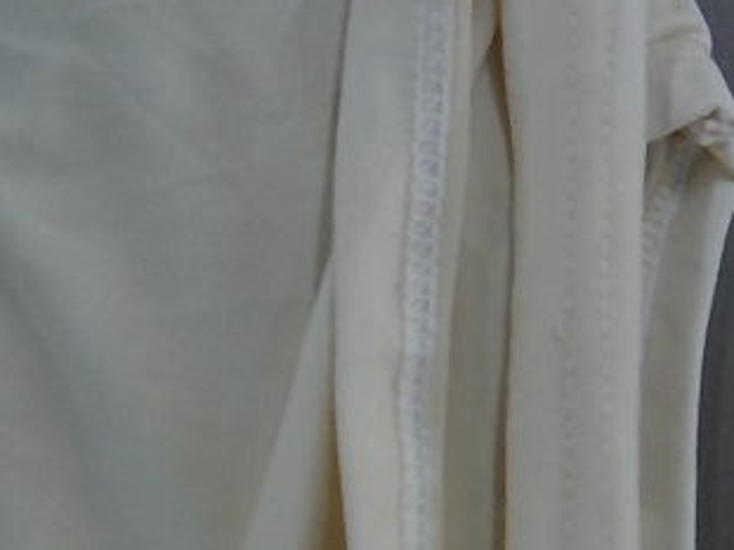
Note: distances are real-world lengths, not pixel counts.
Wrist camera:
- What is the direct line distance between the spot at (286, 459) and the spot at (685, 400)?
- 7.6 centimetres
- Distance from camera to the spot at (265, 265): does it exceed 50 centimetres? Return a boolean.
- false
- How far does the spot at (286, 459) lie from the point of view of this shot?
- 19.8 centimetres
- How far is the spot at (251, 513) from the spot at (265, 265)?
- 4.7 centimetres
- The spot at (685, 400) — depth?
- 20.3 centimetres
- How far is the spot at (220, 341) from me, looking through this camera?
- 20.7 centimetres
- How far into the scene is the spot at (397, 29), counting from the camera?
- 21.1 centimetres
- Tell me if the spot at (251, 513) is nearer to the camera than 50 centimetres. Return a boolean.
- true
